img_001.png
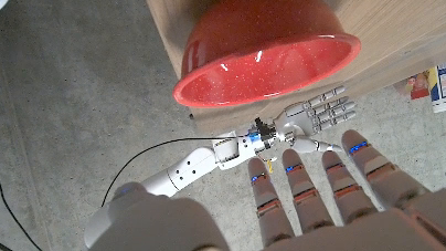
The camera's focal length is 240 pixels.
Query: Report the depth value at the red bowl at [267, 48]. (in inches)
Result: 5.8 inches
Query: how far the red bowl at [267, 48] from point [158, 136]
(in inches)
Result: 38.4 inches
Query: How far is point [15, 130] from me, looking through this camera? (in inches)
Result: 41.2 inches
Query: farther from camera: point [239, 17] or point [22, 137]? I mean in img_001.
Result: point [22, 137]
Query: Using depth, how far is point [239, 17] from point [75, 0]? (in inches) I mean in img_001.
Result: 44.8 inches
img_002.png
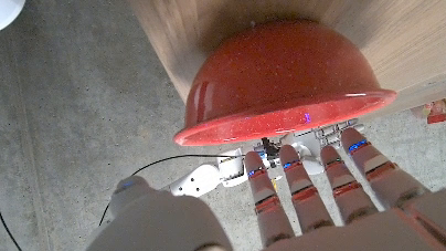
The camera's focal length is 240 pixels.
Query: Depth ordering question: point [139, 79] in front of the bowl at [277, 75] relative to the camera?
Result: no
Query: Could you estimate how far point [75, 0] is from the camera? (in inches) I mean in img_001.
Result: 42.9 inches
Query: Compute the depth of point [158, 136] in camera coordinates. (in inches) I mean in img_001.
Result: 42.3 inches
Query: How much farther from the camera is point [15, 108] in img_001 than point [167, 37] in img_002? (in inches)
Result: 35.1 inches
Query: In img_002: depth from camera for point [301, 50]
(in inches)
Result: 5.2 inches
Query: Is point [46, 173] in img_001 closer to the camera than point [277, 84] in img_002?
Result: no
